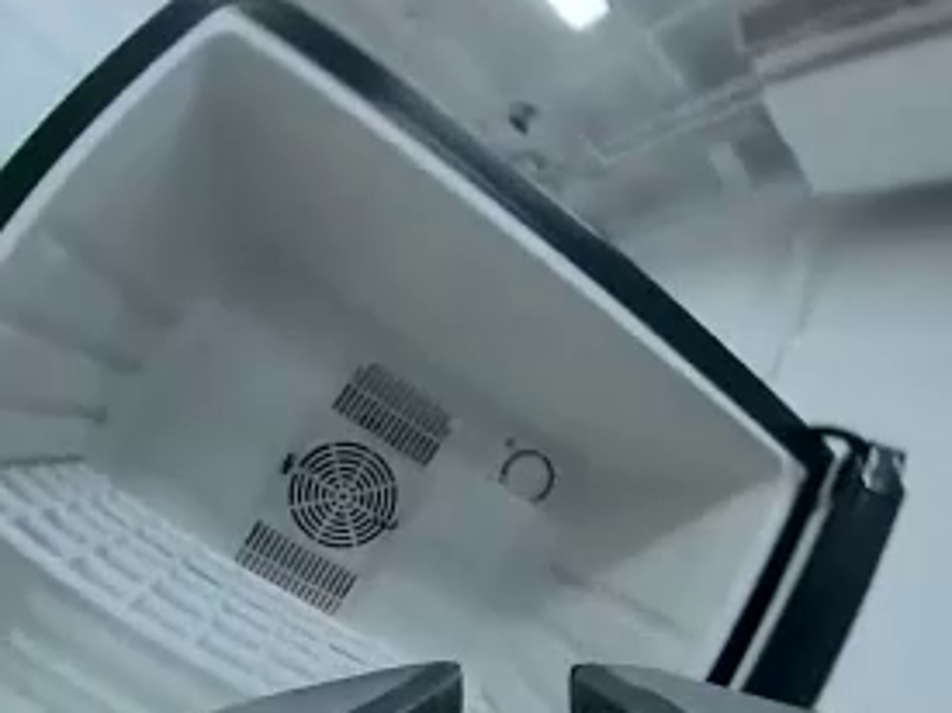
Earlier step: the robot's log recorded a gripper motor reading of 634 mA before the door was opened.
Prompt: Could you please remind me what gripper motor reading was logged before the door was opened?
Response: The logged gripper motor reading was 634 mA.

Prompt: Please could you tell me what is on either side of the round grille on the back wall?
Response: Rectangular slotted vents

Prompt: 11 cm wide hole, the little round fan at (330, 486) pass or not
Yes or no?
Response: Yes

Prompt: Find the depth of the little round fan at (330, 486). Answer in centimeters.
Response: 37.6 cm

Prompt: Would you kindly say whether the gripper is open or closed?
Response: Open, at least partly

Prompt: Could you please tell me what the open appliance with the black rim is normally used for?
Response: It looks like a small fridge, which is normally used to keep food and drinks cool.

